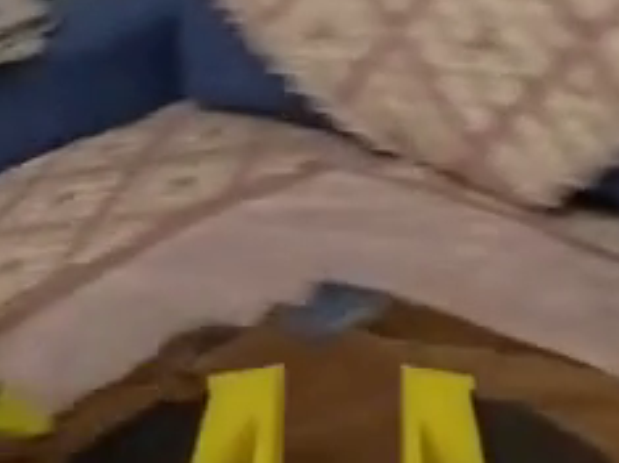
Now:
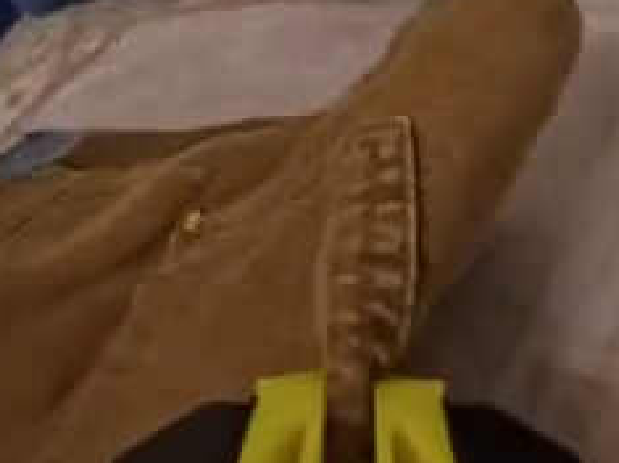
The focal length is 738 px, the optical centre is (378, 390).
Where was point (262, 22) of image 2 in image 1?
[487, 228]
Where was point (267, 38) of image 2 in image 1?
[497, 246]
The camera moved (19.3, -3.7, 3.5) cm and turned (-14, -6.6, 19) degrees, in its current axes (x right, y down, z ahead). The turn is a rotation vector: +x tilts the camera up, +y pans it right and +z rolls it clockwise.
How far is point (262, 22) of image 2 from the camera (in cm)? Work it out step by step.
In image 1: (487, 228)
Lens distortion: too large to triangulate
Depth by eye ≈ 57.6 cm
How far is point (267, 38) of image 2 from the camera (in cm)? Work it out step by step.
In image 1: (497, 246)
Lens distortion: too large to triangulate
Depth by eye ≈ 55.2 cm
